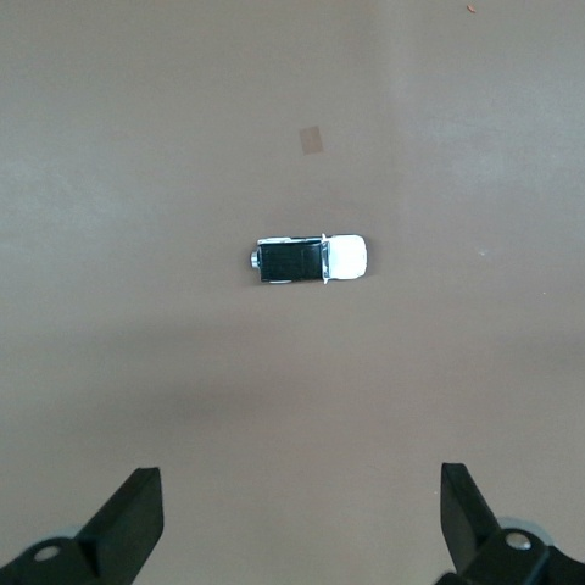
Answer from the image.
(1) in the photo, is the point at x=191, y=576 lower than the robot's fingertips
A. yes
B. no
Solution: A
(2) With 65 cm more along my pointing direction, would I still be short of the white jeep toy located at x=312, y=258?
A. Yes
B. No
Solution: B
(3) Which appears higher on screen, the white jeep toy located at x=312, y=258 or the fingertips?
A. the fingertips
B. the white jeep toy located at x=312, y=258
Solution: B
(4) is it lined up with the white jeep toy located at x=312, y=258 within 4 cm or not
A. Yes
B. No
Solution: B
